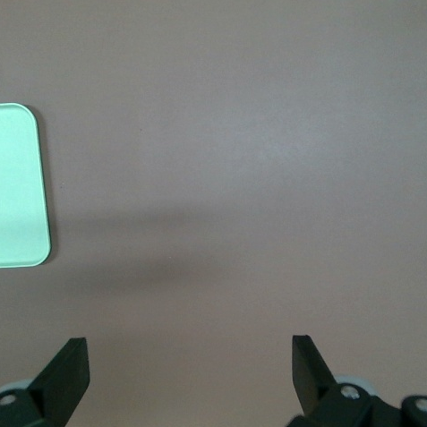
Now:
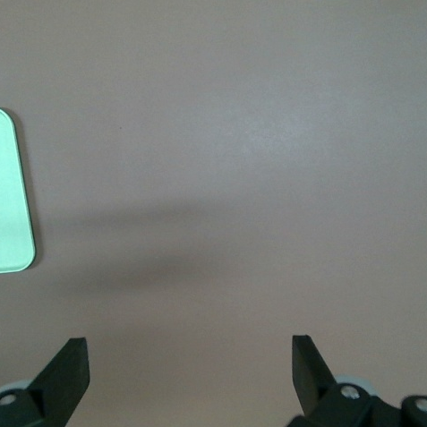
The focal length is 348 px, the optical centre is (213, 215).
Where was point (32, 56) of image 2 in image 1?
[58, 56]
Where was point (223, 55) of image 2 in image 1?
[244, 62]
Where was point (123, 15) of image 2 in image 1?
[148, 20]
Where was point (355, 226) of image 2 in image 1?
[366, 234]
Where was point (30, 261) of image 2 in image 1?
[45, 257]
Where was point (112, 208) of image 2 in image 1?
[128, 207]
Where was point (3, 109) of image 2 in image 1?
[26, 106]
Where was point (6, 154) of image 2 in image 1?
[27, 150]
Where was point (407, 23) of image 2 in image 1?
[424, 39]
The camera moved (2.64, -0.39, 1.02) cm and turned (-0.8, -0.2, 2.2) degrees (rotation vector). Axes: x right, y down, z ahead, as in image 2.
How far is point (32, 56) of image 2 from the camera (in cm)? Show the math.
In image 1: (58, 56)
Lens distortion: small
Corrected for the turn = (58, 56) rotated by (0.8, 0.2, -2.2) degrees = (52, 56)
Disparity in x = 52 − 32 = 20 px
Pixels from centre = 52 − 213 = -161 px
Depth = (focal length × move right − pixels from centre × move ahead) ÷ disparity = (348 × 2.64 − (-161) × 1.02) ÷ 20 = (918.72 − (-164.22)) ÷ 20 = 1082.94 ÷ 20 = 54.1 cm
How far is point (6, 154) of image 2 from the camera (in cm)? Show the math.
In image 1: (27, 150)
Lens distortion: small
Corrected for the turn = (27, 150) rotated by (0.8, 0.2, -2.2) degrees = (26, 152)
Disparity in x = 26 − 6 = 20 px
Pixels from centre = 26 − 213 = -187 px
Depth = (focal length × move right − pixels from centre × move ahead) ÷ disparity = (348 × 2.64 − (-187) × 1.02) ÷ 20 = (918.72 − (-190.74)) ÷ 20 = 1109.46 ÷ 20 = 55.5 cm
